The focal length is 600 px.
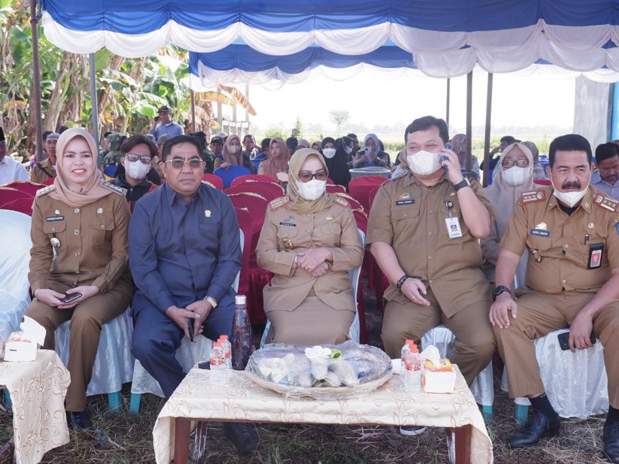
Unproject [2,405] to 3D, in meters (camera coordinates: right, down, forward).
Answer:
(-1.70, 0.96, 3.33)

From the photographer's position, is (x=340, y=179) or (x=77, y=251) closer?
(x=77, y=251)

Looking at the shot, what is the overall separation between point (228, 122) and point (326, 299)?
2555 cm

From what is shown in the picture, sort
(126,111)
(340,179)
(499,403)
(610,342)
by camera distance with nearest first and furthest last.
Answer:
(610,342) → (499,403) → (340,179) → (126,111)

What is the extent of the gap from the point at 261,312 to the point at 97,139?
14.1 feet

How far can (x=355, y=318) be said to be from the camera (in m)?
3.51

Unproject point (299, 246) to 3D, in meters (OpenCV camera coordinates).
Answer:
(-0.06, 0.09, 3.41)

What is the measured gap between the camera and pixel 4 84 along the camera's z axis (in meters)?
15.0

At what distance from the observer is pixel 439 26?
25.5 ft

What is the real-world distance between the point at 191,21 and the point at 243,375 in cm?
706

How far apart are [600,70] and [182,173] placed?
12.5m

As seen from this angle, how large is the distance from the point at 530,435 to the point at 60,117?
51.3 feet

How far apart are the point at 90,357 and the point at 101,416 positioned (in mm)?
362

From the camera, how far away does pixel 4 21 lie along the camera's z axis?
42.4 feet

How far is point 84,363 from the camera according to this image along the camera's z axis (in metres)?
3.14

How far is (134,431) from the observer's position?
3.14m

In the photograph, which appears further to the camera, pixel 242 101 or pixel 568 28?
pixel 242 101

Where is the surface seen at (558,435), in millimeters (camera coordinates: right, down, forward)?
(1280, 1043, 3049)

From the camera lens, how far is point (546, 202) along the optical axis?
3.28m

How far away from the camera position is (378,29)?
856cm

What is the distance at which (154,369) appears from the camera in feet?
9.94

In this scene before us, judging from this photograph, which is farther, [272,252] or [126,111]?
[126,111]

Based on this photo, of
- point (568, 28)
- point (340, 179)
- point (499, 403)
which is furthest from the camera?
point (340, 179)
